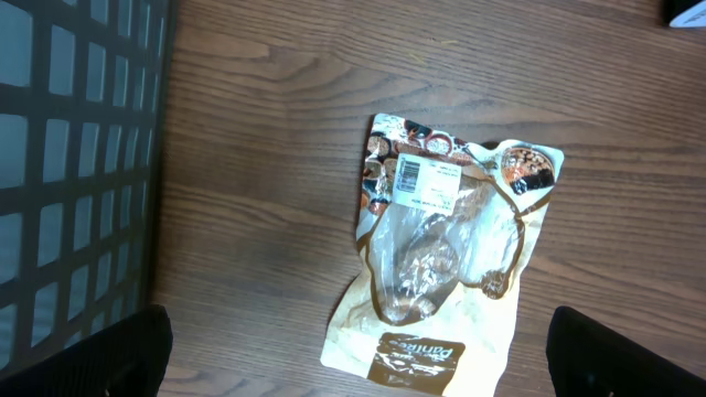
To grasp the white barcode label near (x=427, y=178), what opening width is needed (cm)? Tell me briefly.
Around 4.8 cm, I'd say.
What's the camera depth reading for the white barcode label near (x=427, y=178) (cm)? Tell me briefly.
Maybe 27.4 cm.
